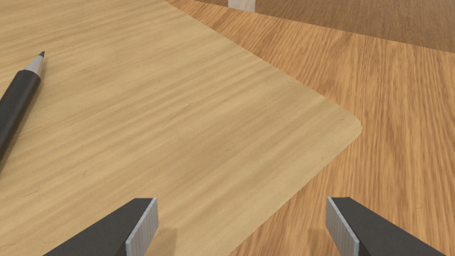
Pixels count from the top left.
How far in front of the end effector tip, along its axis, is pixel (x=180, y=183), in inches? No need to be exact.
3 inches

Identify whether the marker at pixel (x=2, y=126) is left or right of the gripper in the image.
left

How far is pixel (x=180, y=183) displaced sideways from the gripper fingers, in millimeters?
left by 38 millimeters

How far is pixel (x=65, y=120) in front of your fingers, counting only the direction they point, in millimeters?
107 millimeters

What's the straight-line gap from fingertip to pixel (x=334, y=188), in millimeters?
92 millimeters

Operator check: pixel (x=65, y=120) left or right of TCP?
left

